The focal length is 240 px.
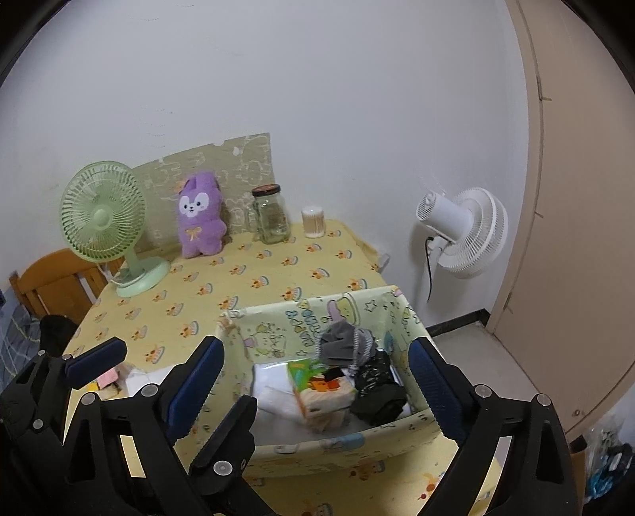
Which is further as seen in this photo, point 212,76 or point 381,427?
point 212,76

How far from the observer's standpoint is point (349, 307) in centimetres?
25.7

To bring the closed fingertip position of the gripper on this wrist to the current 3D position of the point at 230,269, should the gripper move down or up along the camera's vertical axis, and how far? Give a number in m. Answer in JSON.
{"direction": "up", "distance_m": 0.042}

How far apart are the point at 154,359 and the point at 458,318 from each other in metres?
1.323

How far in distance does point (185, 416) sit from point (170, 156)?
2.298ft

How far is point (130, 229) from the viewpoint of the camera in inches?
15.78

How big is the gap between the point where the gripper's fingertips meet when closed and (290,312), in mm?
124

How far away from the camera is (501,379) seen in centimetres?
85.7

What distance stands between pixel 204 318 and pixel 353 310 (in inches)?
10.57

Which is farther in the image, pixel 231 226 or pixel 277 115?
pixel 231 226

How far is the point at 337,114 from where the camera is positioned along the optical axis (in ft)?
1.875

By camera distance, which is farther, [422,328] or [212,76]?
[212,76]

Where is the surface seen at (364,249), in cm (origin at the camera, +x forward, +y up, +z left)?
(76.8, 7.1, -15.5)

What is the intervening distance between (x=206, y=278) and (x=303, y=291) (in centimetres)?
23.0

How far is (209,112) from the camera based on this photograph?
504 mm

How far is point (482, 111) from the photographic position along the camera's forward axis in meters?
0.586

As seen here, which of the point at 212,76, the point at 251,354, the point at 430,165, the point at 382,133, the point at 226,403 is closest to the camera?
the point at 226,403

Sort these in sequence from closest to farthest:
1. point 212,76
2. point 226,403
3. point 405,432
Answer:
point 405,432
point 226,403
point 212,76

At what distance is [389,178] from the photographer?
0.693 meters

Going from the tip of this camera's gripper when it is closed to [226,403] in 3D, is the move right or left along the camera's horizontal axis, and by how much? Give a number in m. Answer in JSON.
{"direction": "left", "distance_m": 0.082}

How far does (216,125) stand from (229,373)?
1.998 feet

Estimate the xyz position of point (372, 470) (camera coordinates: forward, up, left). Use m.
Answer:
(0.172, -0.190, -0.054)

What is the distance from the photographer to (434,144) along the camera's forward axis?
65.0 centimetres

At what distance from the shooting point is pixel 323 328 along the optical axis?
0.870 ft

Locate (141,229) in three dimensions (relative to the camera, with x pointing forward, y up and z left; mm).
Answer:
(434, 94, 383)

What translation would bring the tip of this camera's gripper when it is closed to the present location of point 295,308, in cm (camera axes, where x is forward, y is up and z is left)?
(12.0, -0.1, 2.2)

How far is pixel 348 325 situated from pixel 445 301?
993 millimetres
